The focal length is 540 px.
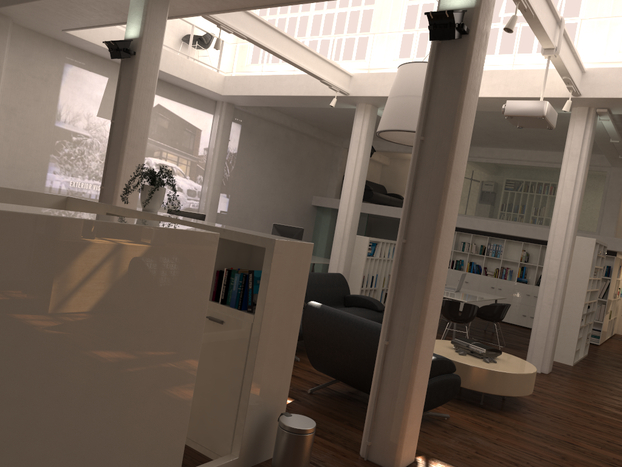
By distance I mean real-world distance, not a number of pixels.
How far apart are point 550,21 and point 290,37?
4.72 m

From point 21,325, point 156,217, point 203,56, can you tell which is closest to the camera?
point 21,325

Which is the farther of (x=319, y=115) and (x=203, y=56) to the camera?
(x=319, y=115)

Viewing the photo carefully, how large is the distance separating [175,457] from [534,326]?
8.28 m

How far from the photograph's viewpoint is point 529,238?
16203 millimetres

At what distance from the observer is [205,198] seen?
15.5 metres

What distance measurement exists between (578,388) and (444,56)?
23.1 feet

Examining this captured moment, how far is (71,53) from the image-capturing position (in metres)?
11.9

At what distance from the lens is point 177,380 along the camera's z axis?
3.67 metres

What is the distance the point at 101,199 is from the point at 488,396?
627 cm

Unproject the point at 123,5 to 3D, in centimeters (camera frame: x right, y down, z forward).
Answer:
(-302, -367, 869)

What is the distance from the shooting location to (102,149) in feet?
42.2

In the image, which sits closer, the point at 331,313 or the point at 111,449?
the point at 111,449

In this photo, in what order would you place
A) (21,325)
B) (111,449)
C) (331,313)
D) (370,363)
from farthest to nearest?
(331,313) > (370,363) > (111,449) > (21,325)

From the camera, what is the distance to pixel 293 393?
6.54 m

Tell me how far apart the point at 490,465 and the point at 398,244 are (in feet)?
8.01

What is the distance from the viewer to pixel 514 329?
597 inches

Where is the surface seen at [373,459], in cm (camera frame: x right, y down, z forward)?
(57, 208, 497)

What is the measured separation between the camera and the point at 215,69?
14329 mm

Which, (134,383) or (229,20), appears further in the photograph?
(229,20)

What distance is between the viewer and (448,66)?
4.84 metres

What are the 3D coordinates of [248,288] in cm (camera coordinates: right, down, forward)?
(-52, 46, 446)

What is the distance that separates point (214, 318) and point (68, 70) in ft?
31.7
